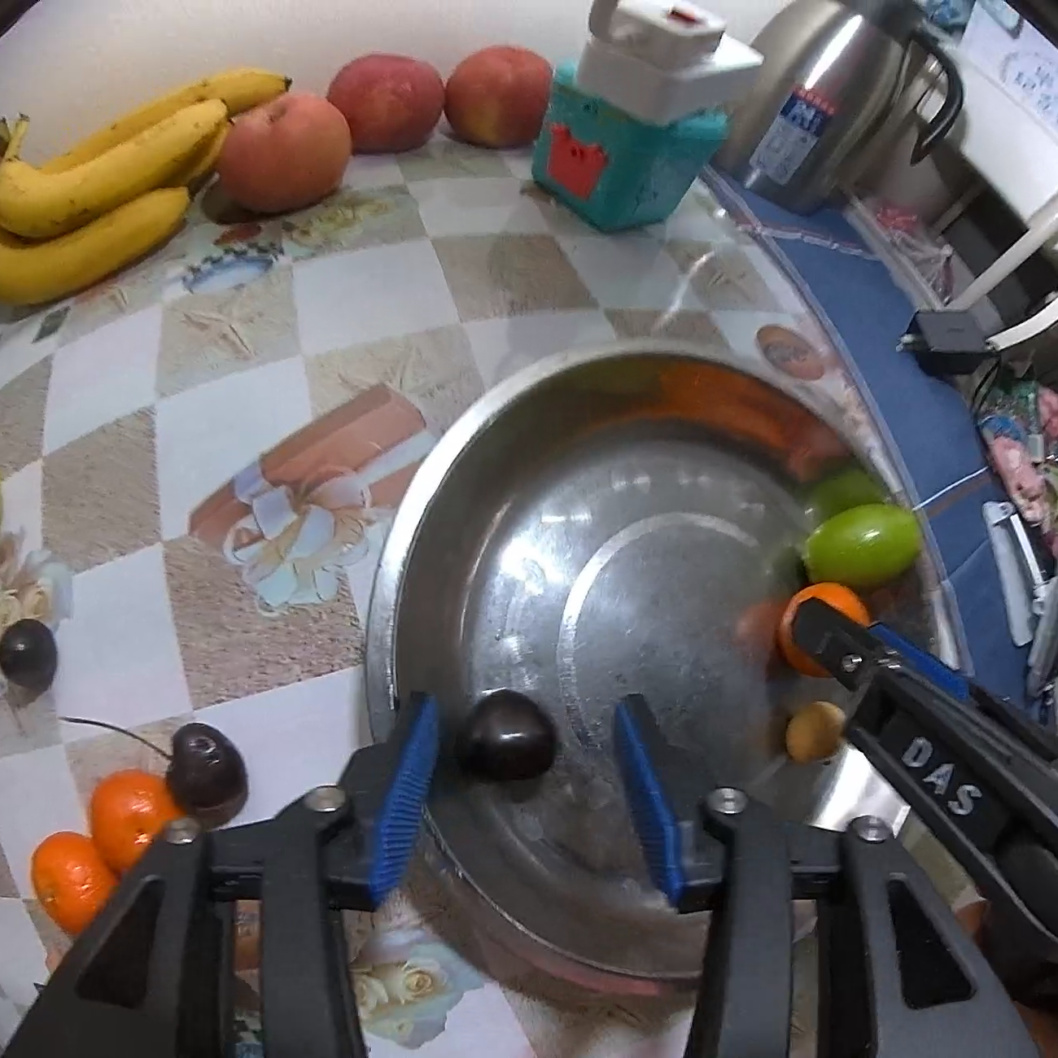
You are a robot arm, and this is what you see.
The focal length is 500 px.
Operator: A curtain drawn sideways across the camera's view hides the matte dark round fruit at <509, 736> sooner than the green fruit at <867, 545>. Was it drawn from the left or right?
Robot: left
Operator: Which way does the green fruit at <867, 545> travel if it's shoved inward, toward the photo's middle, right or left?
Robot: left
